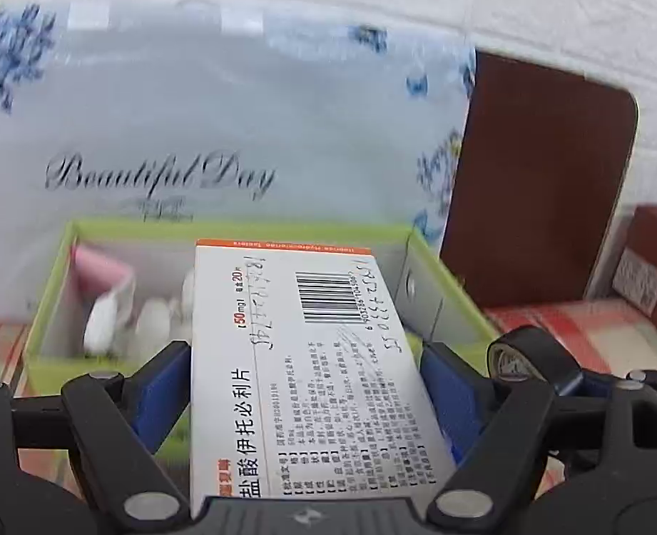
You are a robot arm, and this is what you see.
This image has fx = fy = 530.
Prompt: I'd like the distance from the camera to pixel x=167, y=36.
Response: That's 31.5 cm.

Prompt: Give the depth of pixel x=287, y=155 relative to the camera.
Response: It's about 38.0 cm away.

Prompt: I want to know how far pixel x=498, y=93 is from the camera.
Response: 40.0 cm or so.

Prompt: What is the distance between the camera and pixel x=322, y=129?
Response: About 37.7 cm from the camera.

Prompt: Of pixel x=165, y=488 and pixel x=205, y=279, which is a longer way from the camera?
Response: I'd go with pixel x=205, y=279.

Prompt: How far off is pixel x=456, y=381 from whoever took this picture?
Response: Somewhere near 12.2 cm.

